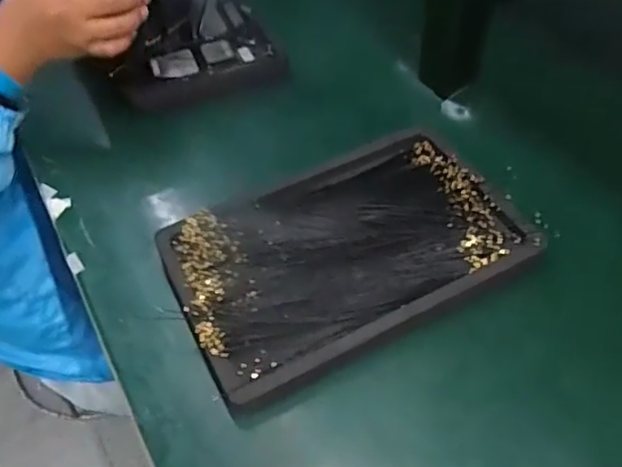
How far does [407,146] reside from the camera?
0.493 m

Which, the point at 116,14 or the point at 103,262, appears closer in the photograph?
the point at 103,262

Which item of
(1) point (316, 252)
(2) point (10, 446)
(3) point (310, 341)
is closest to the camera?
(3) point (310, 341)

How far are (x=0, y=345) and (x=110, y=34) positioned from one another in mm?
491

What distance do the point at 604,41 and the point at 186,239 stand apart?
0.538 metres

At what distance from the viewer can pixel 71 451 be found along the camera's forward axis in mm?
1080

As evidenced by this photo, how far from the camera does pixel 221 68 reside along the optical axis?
566 mm

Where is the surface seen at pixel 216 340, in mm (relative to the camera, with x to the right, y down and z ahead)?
(-61, 69, 378)

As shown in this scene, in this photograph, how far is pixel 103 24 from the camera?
0.492 metres

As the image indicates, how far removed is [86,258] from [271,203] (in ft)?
0.482

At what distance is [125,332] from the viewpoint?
0.408 metres

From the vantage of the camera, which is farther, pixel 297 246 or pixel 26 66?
pixel 26 66

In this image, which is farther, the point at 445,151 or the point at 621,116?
the point at 621,116

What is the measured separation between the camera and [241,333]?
385mm

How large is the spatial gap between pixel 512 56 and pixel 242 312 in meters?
0.504

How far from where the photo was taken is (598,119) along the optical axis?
2.118 feet

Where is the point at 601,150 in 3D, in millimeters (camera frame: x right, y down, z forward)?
(310, -88, 627)

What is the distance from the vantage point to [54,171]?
0.512 meters

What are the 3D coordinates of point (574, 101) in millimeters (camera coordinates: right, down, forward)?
(299, -150, 667)

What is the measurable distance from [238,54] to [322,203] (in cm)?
20.4

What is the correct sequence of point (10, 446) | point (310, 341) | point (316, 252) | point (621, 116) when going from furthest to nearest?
point (10, 446) > point (621, 116) > point (316, 252) > point (310, 341)

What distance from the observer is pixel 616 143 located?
2.046 ft

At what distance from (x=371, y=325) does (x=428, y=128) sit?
20.2cm
